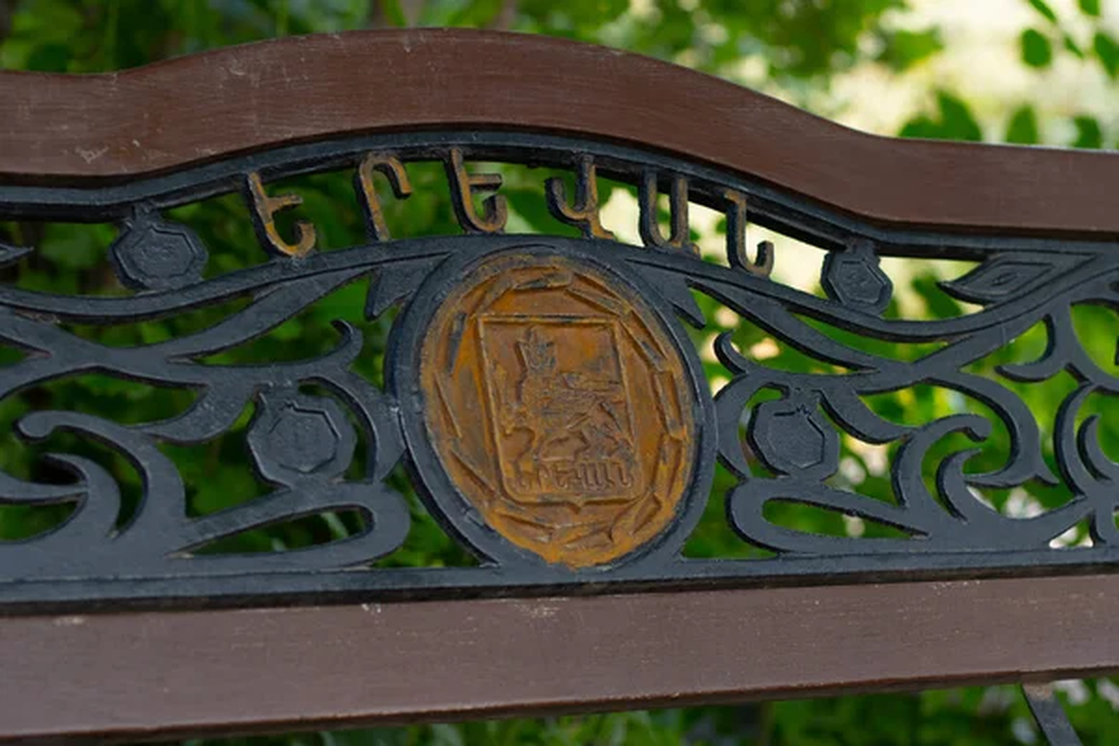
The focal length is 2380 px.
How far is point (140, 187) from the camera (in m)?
1.101
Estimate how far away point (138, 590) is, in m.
1.033
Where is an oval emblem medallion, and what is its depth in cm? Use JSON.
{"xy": [558, 407], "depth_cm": 112.7}
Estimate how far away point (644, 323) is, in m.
1.165
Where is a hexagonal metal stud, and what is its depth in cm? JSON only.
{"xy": [301, 437], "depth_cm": 109.2}
